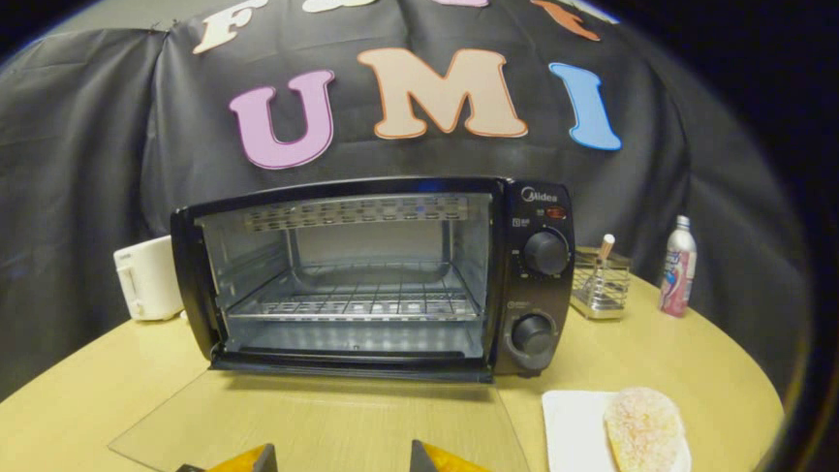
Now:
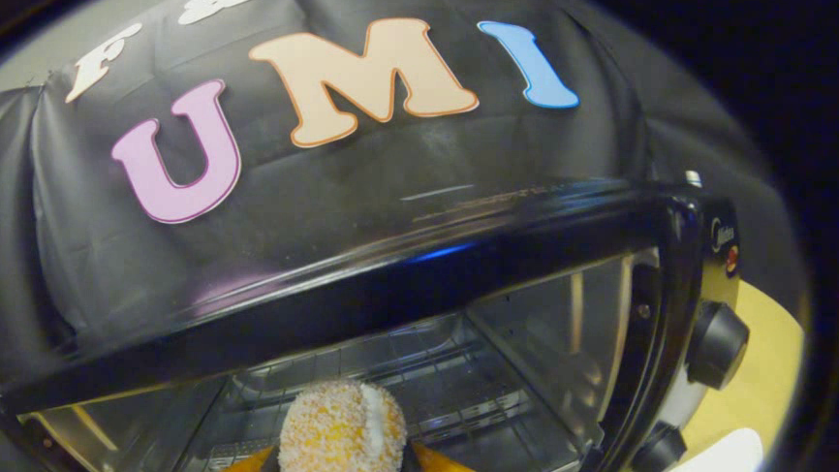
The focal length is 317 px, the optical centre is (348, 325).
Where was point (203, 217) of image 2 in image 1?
[292, 169]
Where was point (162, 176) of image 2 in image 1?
[268, 132]
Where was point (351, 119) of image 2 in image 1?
[422, 125]
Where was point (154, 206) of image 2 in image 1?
[255, 153]
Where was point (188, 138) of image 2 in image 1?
[296, 108]
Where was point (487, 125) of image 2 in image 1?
[530, 151]
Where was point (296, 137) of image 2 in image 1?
[378, 129]
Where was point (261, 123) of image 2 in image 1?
[354, 111]
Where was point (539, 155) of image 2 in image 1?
[564, 182]
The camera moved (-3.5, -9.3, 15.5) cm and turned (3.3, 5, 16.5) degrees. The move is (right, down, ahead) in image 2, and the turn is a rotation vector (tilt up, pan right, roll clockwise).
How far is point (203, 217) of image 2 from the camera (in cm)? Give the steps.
Same point in image 1: (292, 169)
Lens distortion: too large to triangulate
Depth by eye ≈ 50.5 cm
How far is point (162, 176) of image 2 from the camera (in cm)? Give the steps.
Same point in image 1: (268, 132)
Lens distortion: too large to triangulate
Depth by eye ≈ 46.5 cm
